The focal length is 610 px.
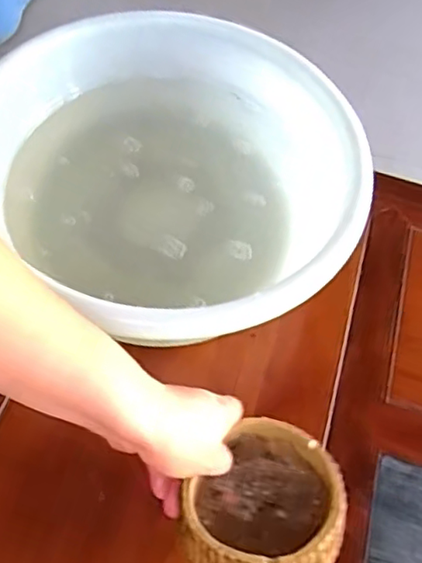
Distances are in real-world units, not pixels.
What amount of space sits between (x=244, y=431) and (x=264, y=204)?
8.54 inches

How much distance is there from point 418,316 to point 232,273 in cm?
22.2

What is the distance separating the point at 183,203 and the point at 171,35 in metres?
0.196

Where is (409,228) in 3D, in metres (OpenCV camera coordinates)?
(0.230, -0.063, 0.711)

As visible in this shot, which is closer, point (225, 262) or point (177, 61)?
point (225, 262)

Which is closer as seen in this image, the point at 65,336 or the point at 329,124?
the point at 65,336

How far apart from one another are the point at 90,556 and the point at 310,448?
0.655 feet

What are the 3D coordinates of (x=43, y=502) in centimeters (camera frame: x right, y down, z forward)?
(-14.1, 18.4, 53.5)

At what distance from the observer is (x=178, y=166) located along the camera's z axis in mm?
627

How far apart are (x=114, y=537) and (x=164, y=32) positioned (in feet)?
1.616

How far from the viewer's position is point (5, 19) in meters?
1.637

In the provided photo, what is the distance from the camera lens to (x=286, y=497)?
515mm

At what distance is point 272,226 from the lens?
0.590 meters

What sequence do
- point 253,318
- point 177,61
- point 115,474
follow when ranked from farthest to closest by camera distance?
point 177,61 → point 115,474 → point 253,318

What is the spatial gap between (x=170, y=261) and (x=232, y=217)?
0.077m

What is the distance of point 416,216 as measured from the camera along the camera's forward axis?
71.6 centimetres

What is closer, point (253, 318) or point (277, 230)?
point (253, 318)

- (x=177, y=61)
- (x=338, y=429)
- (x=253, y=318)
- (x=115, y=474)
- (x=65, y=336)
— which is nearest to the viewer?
(x=65, y=336)

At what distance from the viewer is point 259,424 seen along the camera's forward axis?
52.0cm

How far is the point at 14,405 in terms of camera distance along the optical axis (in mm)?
553

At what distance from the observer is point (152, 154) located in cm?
62.5

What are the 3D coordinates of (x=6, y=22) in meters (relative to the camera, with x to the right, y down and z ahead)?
(-0.566, -0.717, 1.645)

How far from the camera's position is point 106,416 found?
1.349 ft
